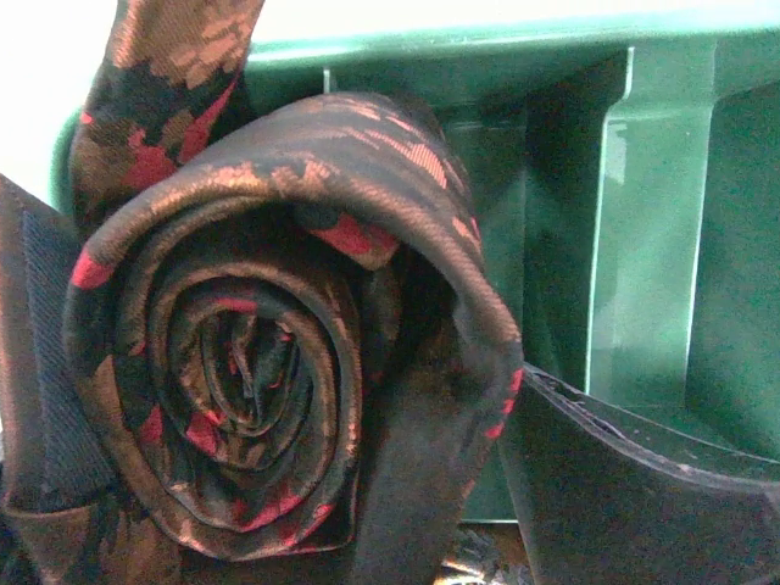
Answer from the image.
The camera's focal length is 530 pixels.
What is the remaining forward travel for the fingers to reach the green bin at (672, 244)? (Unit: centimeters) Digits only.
5
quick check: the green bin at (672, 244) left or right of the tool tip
right
